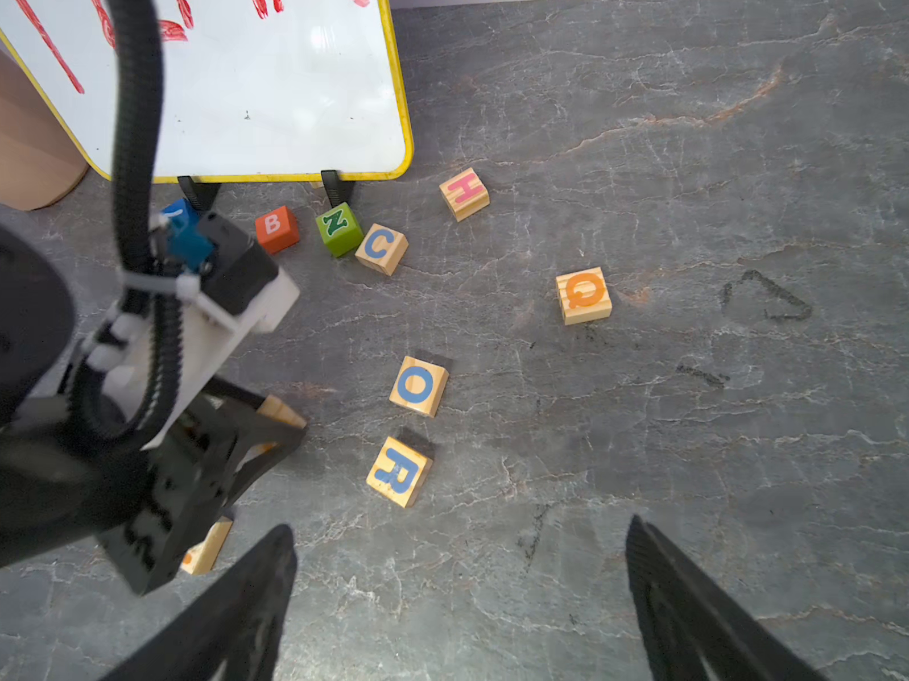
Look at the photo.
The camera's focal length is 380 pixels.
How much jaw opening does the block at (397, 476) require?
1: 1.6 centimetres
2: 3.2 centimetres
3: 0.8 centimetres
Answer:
2
